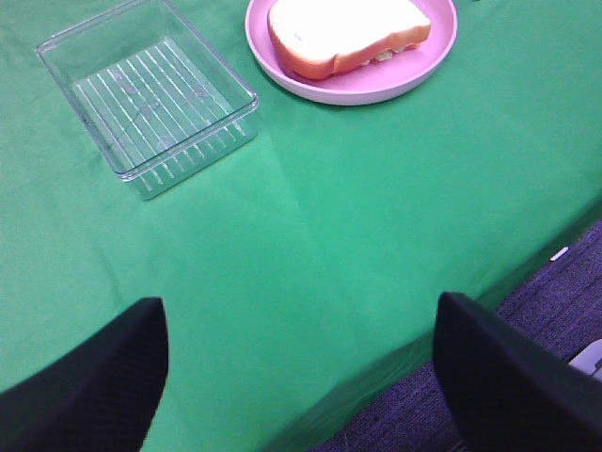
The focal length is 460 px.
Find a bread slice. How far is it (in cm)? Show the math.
Pixel: (323, 38)
Edges: (272, 40), (424, 40)
Size in pixels = 424 - 272 = 152 px
Actual size ≈ 14.7 cm
Distance = focal length × actual size / size in pixels = 460 × 14.7 / 152 = 44.5 cm
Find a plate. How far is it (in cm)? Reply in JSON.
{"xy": [377, 82], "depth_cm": 45.6}
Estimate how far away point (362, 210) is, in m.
0.391
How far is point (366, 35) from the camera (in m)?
0.444
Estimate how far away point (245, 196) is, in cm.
40.3
